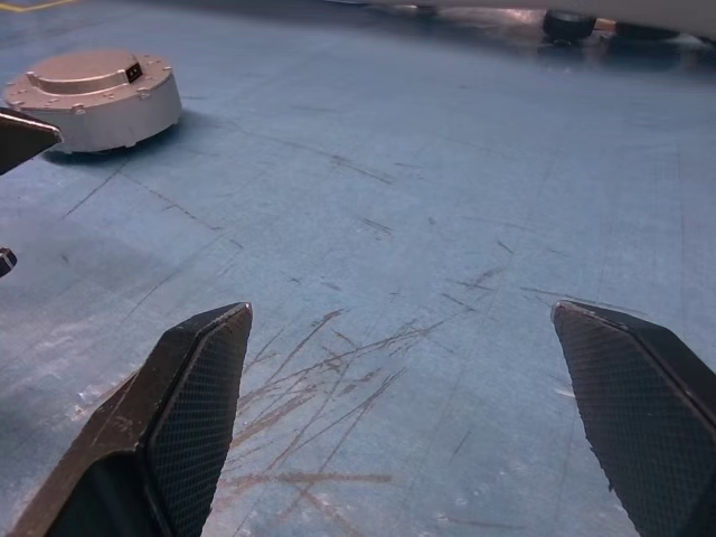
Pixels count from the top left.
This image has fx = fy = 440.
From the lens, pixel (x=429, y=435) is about 13 cm away.
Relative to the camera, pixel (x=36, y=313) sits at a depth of 17 cm.
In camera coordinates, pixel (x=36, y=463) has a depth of 13 cm.
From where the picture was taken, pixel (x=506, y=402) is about 14 cm away.
